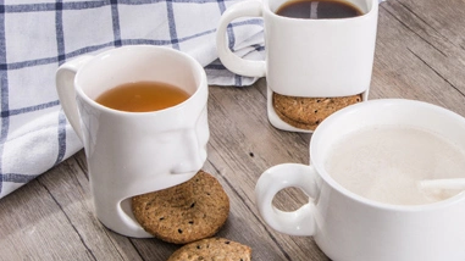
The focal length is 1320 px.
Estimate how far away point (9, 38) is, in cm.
96.8
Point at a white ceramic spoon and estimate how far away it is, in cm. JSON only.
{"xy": [463, 183], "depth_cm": 76.5}
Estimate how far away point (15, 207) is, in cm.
87.1
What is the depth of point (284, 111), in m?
0.918
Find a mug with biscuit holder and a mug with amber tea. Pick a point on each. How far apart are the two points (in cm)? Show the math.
Mug with biscuit holder: pixel (420, 223), depth ≈ 75.8 cm
Mug with amber tea: pixel (134, 123), depth ≈ 77.4 cm
Offset across the image ≈ 17.6 cm
Depth offset = 77.4 − 75.8 = 1.6 cm
Total distance = √(offset across the image² + depth offset²) = √(17.6² + 1.6²) = 17.7 cm
